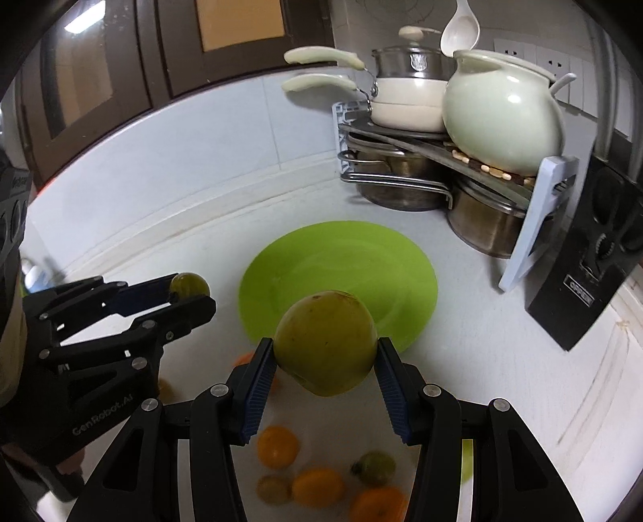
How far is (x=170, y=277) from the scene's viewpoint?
14.0cm

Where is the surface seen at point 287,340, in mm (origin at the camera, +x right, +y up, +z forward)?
(-16, -28, 102)

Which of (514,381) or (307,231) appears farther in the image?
(307,231)

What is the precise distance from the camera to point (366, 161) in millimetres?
326

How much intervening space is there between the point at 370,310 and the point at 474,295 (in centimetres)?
12.7

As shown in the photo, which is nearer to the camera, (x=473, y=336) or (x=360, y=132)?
(x=473, y=336)

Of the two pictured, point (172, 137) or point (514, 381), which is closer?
point (514, 381)

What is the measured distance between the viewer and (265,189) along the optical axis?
461 millimetres

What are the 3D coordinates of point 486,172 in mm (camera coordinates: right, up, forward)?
(169, 108, 204)

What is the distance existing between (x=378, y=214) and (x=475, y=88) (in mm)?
258

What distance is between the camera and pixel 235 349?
0.780ft

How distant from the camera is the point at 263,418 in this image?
0.605 feet

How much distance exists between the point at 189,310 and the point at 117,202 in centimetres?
43.0

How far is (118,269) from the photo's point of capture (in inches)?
15.02

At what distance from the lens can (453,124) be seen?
20.7cm

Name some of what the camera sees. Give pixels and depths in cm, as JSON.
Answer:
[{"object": "larger yellow-green fruit", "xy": [325, 341], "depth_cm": 9.8}]

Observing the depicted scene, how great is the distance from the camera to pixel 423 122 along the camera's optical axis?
0.282 meters

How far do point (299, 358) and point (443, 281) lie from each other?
0.762 feet
